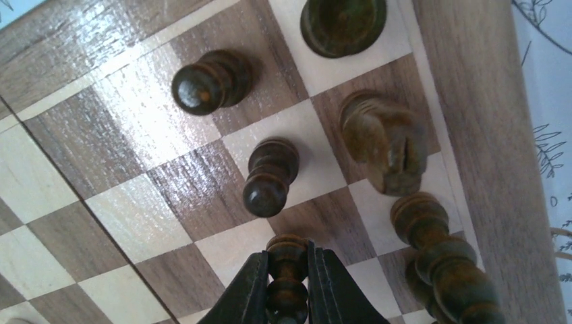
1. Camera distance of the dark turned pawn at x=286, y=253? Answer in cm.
Roughly 9.1 cm from the viewpoint.
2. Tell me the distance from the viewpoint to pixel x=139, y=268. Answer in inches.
4.4 in, roughly.
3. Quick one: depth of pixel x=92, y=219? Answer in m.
It's about 0.106 m away.
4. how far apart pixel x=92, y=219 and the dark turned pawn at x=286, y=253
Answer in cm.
Close to 7.3 cm.
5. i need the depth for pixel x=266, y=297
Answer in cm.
It's roughly 8.1 cm from the lens.
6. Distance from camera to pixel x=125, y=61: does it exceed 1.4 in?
Yes.
